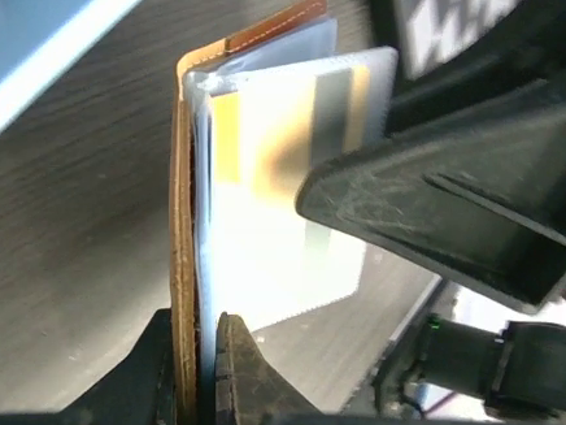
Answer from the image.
If I'm looking through this camera, how far away is pixel (295, 53)?
174 mm
If I'm looking through this camera, how far away is pixel (544, 185)?
167 mm
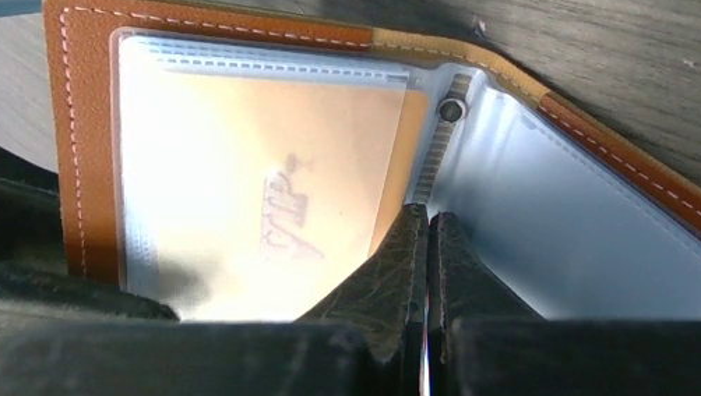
If I'm looking through this camera, how far away is pixel (9, 154)?
163 mm
If I'm looking through this camera, how far away is pixel (175, 7)?
113 mm
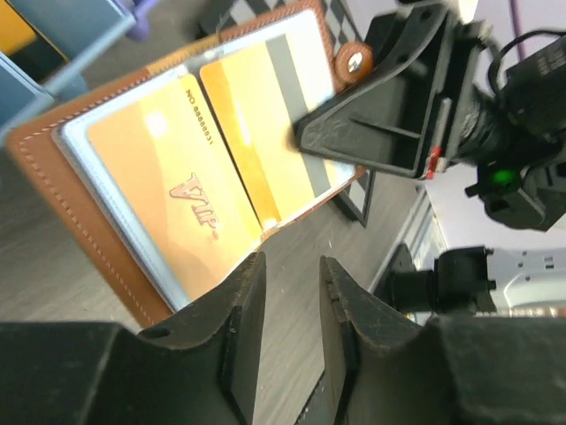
If I'm looking through this camera, how far away is pixel (71, 76)?
185 mm
If I'm looking through this camera, how far away is pixel (306, 142)?
193 mm
